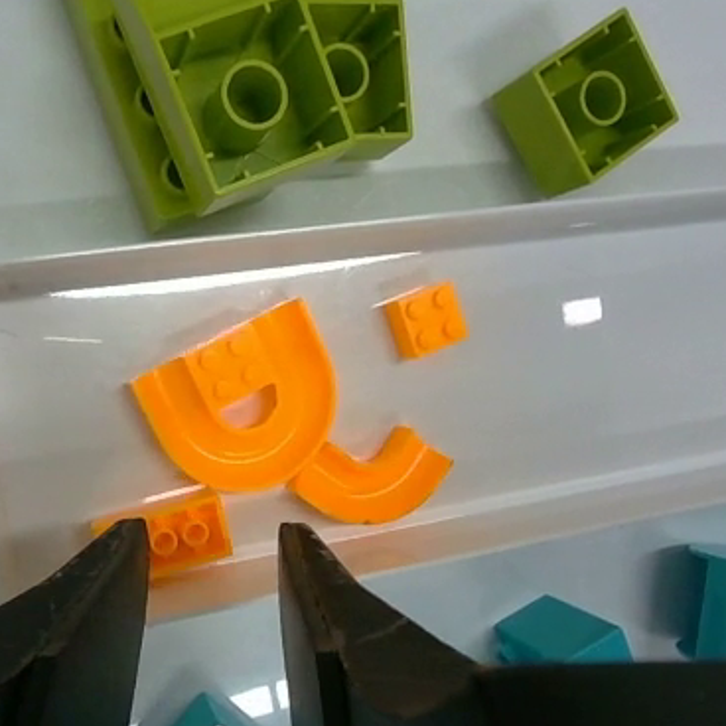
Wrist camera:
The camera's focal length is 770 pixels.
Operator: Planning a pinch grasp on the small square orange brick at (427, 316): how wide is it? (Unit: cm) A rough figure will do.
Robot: Approximately 2 centimeters
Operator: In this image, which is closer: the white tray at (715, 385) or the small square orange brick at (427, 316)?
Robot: The small square orange brick
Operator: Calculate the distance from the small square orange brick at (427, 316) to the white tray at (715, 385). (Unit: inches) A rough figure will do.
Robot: Approximately 4 inches
